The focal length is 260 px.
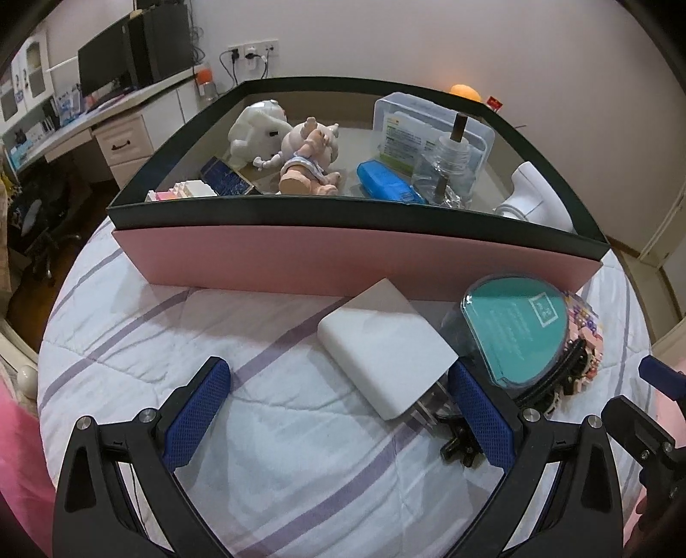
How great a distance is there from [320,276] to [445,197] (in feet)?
0.354

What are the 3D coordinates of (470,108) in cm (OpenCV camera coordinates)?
(15.6, -20.3, 23.0)

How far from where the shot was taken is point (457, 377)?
9.6 cm

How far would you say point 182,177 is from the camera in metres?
0.151

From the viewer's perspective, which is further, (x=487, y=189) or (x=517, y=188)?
(x=487, y=189)

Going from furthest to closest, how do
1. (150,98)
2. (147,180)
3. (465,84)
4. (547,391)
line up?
(465,84) > (150,98) > (147,180) > (547,391)

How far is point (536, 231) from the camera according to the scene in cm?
9.1

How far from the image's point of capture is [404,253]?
0.348 feet

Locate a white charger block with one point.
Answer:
(386, 348)

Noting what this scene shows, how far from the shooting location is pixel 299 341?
119mm

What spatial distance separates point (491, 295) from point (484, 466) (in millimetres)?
80

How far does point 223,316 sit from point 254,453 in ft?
0.222

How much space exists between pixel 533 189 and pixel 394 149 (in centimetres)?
11.0

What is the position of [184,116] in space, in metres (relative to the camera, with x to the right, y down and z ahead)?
(-0.662, -0.717, 0.838)

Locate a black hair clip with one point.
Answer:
(553, 386)

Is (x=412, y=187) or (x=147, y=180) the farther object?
(x=412, y=187)

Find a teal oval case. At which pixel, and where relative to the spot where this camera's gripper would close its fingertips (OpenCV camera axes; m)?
[515,326], offset (0.079, -0.015, -0.034)

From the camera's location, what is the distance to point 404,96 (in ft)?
0.532

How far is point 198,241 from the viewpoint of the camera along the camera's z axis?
0.342ft

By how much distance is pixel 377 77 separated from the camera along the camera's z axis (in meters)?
0.916
